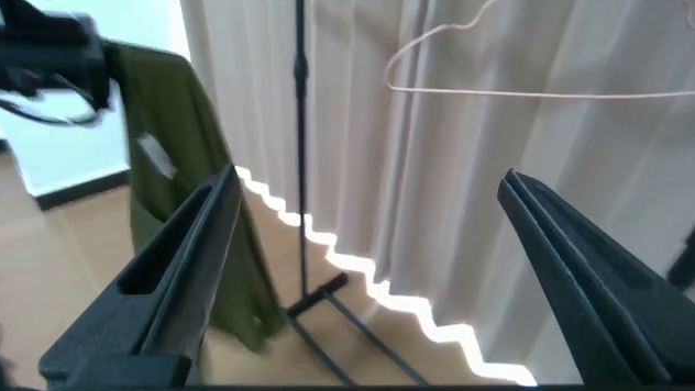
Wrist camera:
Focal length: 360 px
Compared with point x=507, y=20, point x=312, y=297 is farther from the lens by 53.2 cm.
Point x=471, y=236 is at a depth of 92.3 cm.
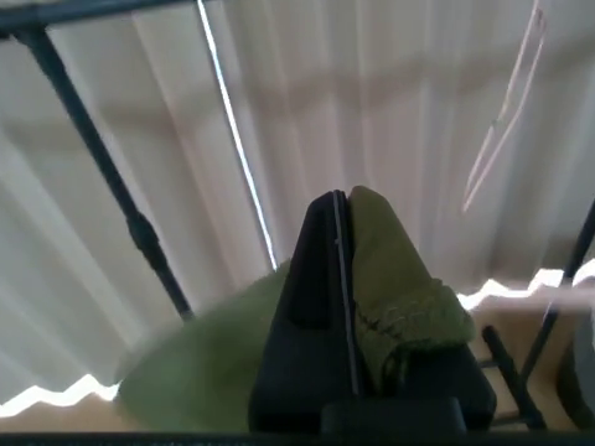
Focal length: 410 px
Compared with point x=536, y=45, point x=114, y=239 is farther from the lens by 20.0 cm.
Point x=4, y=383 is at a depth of 129.2 cm.
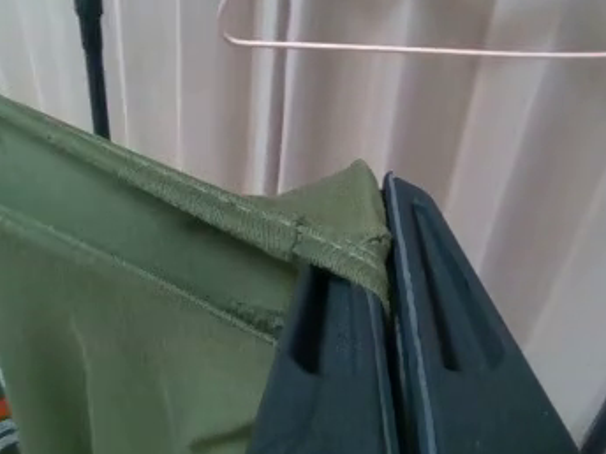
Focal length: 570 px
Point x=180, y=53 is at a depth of 91.4 cm.
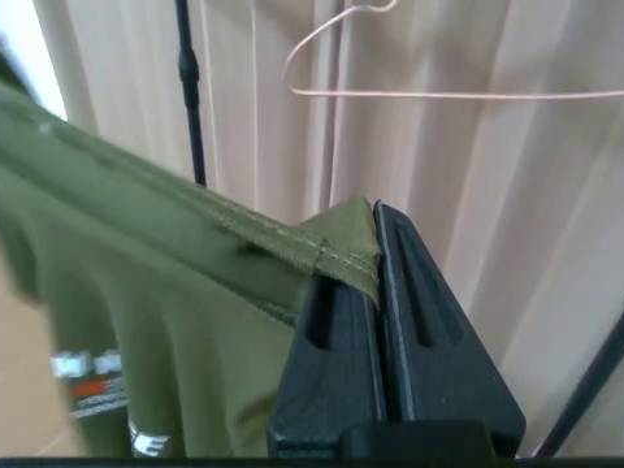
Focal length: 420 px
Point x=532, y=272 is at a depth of 76.7 cm.
